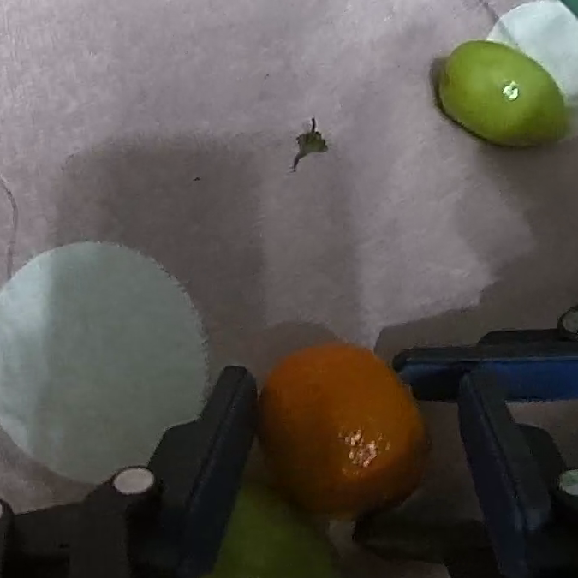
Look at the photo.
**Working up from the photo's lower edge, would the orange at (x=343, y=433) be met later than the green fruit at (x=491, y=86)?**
No.

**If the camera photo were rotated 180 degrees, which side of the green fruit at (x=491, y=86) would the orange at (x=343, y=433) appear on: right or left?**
Right.

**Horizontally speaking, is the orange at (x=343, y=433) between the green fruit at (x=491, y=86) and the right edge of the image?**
No.

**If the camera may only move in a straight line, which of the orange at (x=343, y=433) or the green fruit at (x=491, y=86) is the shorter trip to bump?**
The orange.

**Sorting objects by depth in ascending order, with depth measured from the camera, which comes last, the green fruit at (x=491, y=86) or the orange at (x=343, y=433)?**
The green fruit.

